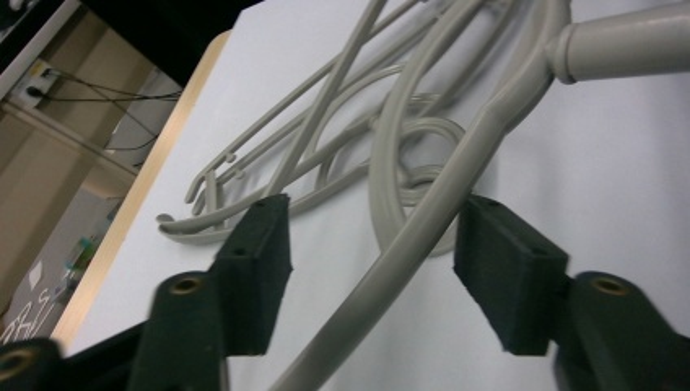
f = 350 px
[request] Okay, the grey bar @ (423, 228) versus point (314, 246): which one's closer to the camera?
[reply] The grey bar @ (423, 228).
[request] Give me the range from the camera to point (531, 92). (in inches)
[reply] 3.4 inches.
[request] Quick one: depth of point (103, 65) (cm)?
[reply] 140.0 centimetres.
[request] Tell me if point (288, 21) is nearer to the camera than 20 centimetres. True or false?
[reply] False.
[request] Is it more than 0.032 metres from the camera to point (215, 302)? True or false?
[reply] True.
